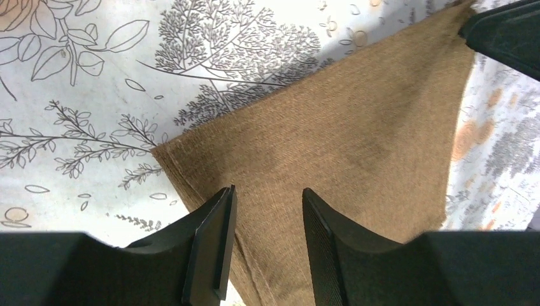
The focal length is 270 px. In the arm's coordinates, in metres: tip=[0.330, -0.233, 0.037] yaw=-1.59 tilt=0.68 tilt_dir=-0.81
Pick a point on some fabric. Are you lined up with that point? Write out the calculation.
Fabric: at (370, 159)
Spot straight below the gripper: (253, 176)
Gap right in the image ≈ 0.096 m
Gap up in the image ≈ -0.009 m (as if seen from straight overhead; perspective puts the point's pixel above the landing spot)
Image right, in the arm's axes = (cos(yaw), sin(yaw)) = (cos(-1.59), sin(-1.59)) = (-0.019, -1.000)
Image up, in the arm's axes = (-sin(yaw), cos(yaw)) = (1.000, -0.019)
Move = gap right × image right + gap up × image up = 0.096 × (-0.019, -1.000) + (-0.009) × (1.000, -0.019) = (-0.011, -0.096) m
Goal = tip + move = (0.330, -0.233) + (-0.011, -0.096) = (0.319, -0.329) m
Distance to move = √((-0.011)² + (-0.096)²) = 0.097 m
Lined up (within 0.02 m)? 0.097 ≥ 0.02, so no
